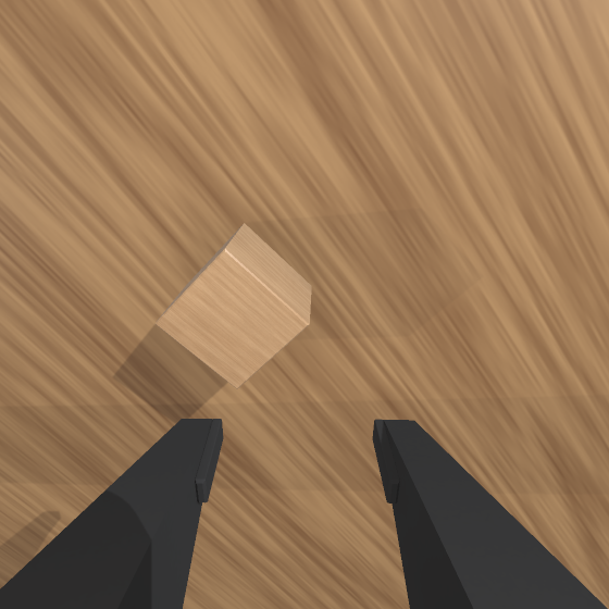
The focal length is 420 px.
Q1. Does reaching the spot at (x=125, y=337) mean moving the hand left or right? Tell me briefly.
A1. The answer is left.

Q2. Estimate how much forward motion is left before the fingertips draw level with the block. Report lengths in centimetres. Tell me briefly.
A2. I'd say 9 cm.

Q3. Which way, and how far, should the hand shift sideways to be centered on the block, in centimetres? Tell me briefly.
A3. 3 cm left to line up with the block.

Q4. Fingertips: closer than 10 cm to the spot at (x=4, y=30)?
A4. No

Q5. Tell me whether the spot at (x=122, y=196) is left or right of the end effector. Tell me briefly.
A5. My answer: left.

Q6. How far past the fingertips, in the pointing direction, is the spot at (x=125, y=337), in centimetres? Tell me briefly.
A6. The spot at (x=125, y=337): 15 cm.

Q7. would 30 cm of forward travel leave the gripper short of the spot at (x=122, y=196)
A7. No

